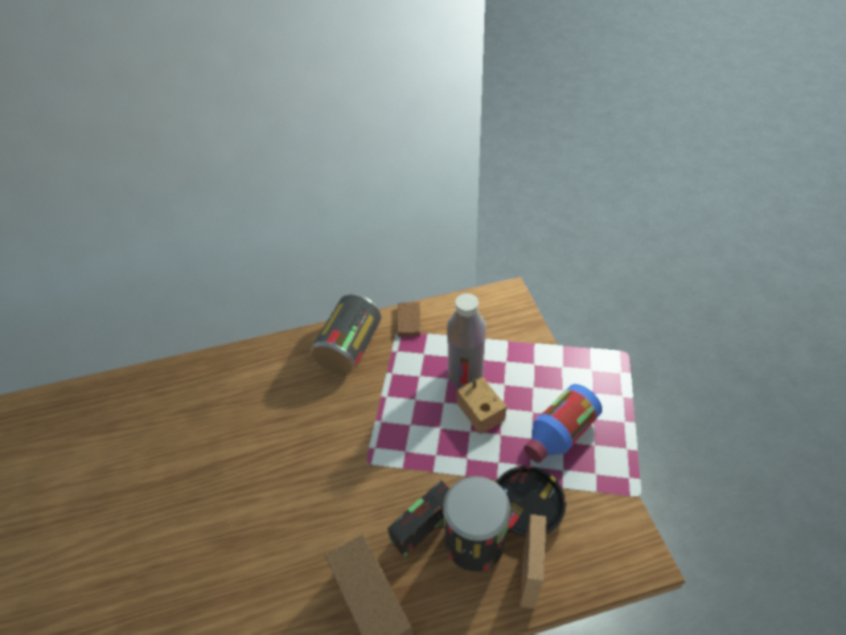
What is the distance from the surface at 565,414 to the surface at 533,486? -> 10.3 centimetres
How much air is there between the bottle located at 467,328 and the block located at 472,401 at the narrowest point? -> 1.0 centimetres
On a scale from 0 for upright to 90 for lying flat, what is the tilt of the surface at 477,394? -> 90°
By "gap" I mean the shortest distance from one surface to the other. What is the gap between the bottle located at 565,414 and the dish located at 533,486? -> 0.6 centimetres
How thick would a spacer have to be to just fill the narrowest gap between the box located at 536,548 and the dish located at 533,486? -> 0.8 centimetres
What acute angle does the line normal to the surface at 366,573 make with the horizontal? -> 90°
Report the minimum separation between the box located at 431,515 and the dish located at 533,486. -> 4.6 centimetres
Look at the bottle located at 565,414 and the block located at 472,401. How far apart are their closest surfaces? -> 4.1 centimetres
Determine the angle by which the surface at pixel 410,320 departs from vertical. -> 90°
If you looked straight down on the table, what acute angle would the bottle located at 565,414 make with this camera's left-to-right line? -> 45°
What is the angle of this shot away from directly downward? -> 41°
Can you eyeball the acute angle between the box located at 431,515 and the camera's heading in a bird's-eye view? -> 50°
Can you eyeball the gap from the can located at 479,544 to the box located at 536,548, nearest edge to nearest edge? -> 2.3 centimetres
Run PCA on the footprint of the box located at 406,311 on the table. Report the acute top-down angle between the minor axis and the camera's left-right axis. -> 2°
